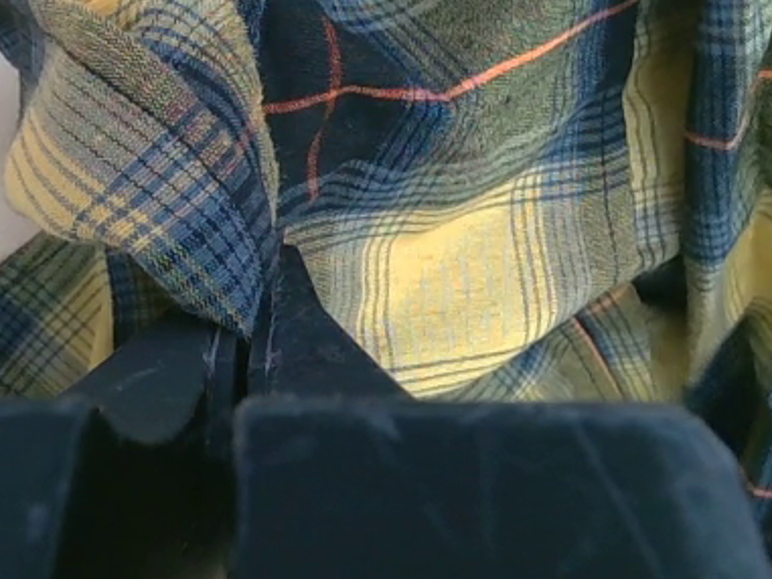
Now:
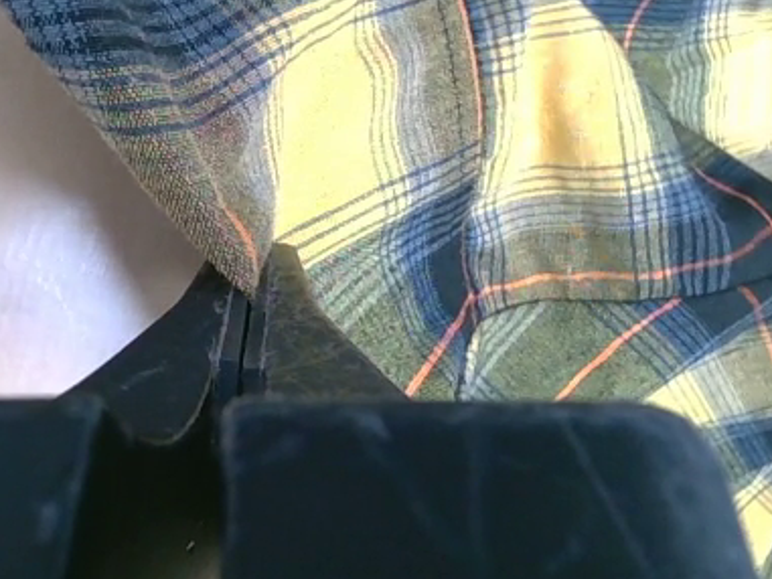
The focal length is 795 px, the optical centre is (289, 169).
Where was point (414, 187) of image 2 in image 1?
hidden
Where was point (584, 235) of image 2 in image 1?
hidden
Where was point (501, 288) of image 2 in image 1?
hidden
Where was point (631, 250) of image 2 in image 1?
hidden
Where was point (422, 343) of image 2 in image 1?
out of view
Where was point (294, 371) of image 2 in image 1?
on the gripper
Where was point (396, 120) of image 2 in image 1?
hidden
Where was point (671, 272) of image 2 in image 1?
hidden
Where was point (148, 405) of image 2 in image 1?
on the gripper
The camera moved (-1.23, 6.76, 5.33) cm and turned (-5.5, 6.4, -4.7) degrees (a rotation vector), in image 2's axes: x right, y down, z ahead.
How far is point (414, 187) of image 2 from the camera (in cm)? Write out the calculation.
In image 1: hidden, so can't triangulate
Depth by eye: about 18.6 cm
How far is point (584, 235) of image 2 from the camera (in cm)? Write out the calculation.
In image 1: hidden, so can't triangulate
Depth by eye: about 21.6 cm
